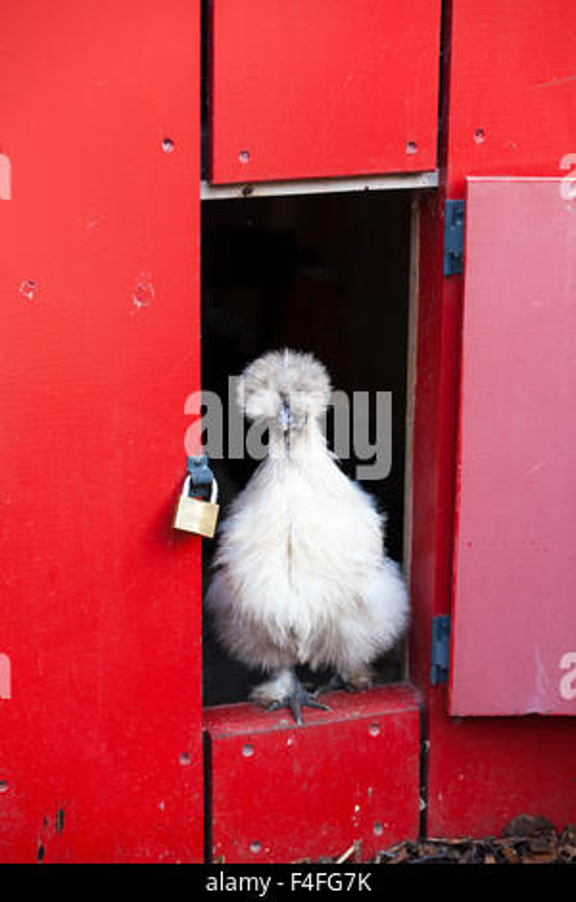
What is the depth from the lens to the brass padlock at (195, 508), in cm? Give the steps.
Opposite edges: (213, 479), (202, 537)
Actual size across the view ≈ 16.2 cm
Apparent size = √((213 − 202)² + (537 − 479)²) = 59 px
Focal length ≈ 1090 px
Distance from the camera = focal length × actual size ÷ apparent size = 1090 × 16.2 ÷ 59 = 299.3 cm
